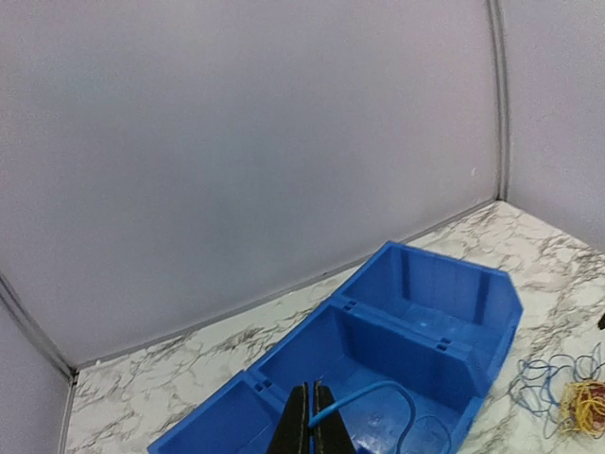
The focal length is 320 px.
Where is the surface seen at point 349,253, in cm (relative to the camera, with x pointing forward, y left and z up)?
(68.2, -8.8, -4.4)

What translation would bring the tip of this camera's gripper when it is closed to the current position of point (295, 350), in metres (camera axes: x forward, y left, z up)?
(0.295, 0.017, -0.096)

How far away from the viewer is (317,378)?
431 millimetres

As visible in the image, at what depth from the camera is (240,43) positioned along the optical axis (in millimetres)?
443

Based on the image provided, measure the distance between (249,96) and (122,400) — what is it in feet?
1.898

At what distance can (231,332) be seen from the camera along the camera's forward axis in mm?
569

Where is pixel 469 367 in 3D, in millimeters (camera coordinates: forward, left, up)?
(287, -170, -141)

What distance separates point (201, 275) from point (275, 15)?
486 mm

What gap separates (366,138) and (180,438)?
1.858 feet

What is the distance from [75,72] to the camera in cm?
36.5

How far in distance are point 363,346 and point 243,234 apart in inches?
11.75

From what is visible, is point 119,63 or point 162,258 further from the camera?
point 162,258

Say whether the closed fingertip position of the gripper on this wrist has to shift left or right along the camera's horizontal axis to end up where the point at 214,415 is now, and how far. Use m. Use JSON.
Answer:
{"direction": "left", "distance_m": 0.108}

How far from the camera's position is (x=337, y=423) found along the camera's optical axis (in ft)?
0.226

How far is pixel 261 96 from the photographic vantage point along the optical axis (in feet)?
1.608

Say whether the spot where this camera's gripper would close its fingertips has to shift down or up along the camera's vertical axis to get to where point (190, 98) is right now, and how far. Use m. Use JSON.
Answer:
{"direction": "up", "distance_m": 0.267}

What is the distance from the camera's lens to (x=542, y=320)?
408 millimetres

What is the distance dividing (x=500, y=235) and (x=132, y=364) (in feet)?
2.695

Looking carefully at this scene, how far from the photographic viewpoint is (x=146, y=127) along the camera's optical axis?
0.446 meters

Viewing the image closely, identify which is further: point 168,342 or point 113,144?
point 168,342

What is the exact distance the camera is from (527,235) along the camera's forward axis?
0.591m

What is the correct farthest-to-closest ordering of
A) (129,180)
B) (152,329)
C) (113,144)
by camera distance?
(152,329) > (129,180) > (113,144)

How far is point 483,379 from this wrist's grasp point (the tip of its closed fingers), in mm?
304

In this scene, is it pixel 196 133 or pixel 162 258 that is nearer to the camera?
pixel 196 133

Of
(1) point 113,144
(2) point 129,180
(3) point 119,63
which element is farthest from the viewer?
(2) point 129,180

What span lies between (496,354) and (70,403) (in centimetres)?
77.0

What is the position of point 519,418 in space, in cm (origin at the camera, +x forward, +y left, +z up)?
(29.5, -26.6, -23.3)
